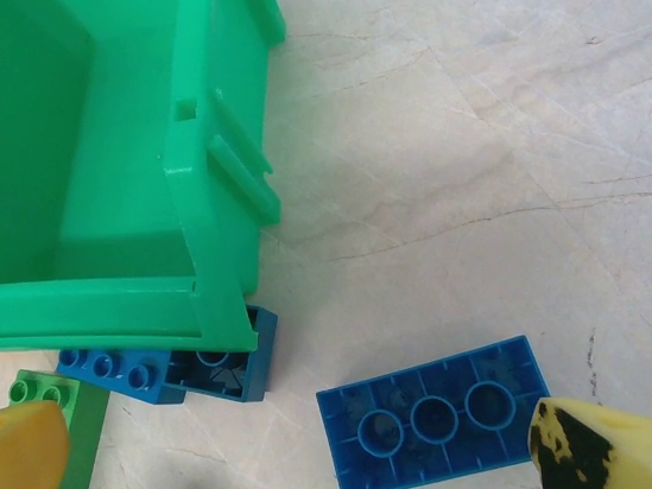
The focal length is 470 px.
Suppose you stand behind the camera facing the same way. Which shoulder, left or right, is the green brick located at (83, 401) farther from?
Right

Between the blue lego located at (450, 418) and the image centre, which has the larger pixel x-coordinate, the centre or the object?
The object

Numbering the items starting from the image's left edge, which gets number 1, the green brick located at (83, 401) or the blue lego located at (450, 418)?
The green brick

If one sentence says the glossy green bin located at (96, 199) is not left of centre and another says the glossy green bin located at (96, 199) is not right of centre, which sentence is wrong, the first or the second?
The first

